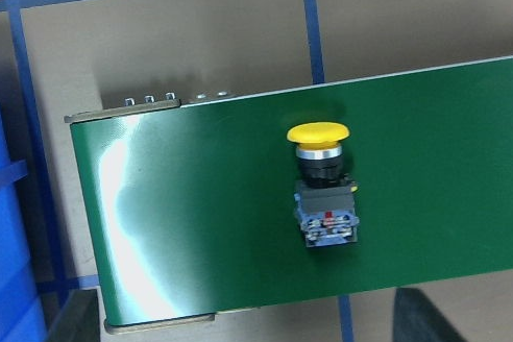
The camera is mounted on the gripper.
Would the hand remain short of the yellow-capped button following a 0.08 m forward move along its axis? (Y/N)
Y
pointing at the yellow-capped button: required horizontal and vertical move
0.059 m right; 0.033 m up
